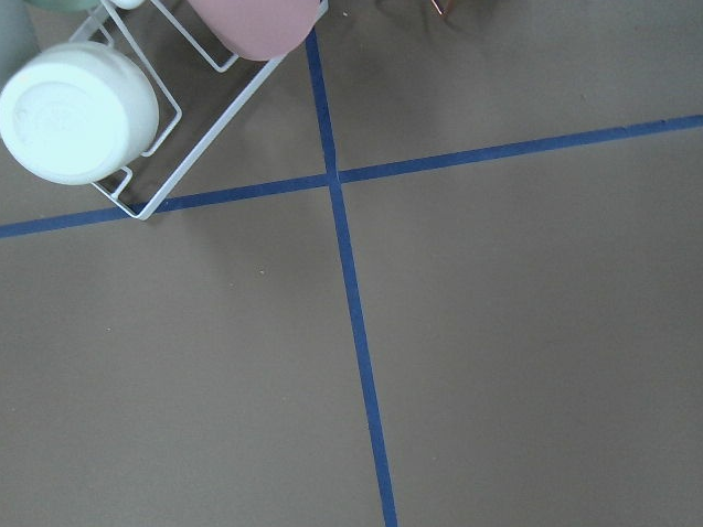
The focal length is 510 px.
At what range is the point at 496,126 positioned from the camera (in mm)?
395

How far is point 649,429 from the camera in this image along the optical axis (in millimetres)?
388

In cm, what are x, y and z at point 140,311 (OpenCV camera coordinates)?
(-16.0, 3.6, 38.9)

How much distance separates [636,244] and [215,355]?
33.2 cm

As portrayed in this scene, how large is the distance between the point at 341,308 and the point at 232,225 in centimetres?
10.4

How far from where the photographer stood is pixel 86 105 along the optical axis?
237 mm

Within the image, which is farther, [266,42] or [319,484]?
[319,484]

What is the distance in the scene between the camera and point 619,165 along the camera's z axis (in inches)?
15.53

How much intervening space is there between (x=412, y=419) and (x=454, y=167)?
19.5 centimetres

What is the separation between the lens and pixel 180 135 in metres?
0.39

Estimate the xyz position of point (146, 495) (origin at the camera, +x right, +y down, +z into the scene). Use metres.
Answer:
(-0.155, 0.175, 0.385)

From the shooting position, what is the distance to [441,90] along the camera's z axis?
0.40 m

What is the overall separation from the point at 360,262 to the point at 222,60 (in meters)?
0.19

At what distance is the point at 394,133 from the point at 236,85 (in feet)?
0.41

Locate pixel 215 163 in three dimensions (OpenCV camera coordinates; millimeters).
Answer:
(-104, -76, 393)

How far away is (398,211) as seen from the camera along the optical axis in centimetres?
39.3

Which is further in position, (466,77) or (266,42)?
(466,77)

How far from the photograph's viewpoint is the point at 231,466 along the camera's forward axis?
386mm

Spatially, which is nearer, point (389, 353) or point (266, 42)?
point (266, 42)

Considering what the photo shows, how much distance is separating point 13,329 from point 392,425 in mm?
297

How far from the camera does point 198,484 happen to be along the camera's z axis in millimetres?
386
